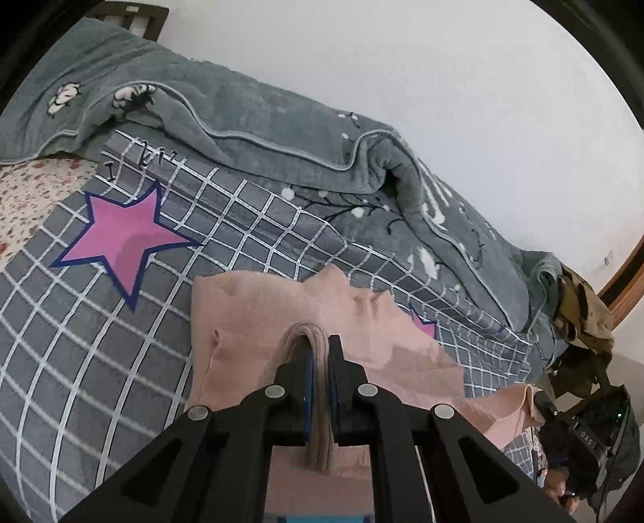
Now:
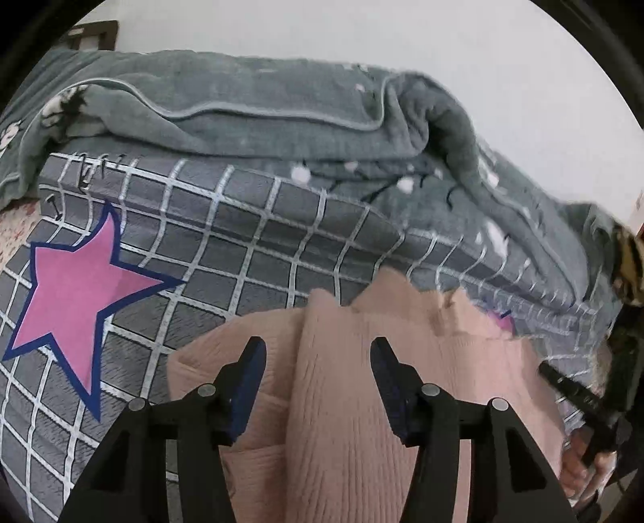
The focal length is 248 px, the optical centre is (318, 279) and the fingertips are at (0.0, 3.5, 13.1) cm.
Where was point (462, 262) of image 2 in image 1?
[393, 274]
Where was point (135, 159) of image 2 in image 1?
[183, 158]
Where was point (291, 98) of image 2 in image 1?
[292, 137]
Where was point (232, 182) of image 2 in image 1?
[244, 190]
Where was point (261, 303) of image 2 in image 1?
[248, 267]
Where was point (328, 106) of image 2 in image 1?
[317, 147]
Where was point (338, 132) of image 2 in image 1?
[318, 169]
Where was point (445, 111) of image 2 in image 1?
[399, 164]
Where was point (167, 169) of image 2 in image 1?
[205, 172]
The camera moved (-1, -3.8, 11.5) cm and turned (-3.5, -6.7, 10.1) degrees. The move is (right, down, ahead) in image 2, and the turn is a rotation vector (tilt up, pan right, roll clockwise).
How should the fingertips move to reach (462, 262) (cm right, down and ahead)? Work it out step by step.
Match in image 1: (393, 274)
Lens distortion: too large to triangulate
Depth by eye ~ 26.3 cm
Right of the camera ~ 17.4 cm
Down from the camera ~ -2.0 cm
Offset = (right, down, depth) - fingertips = (17.4, -2.0, 26.3) - (0.0, 3.5, 13.1) = (17.4, -5.5, 13.2) cm
Would closing now pinch that exact spot? no
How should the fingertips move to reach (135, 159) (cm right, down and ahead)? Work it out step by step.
Match in image 1: (183, 158)
Lens distortion: too large to triangulate
Depth by eye ~ 15.0 cm
Right of the camera ~ -15.6 cm
Down from the camera ~ -10.3 cm
Offset = (right, down, depth) - fingertips = (-15.6, -10.3, 15.0) - (0.0, 3.5, 13.1) = (-15.6, -13.8, 1.9) cm
Would closing now pinch that exact spot? no
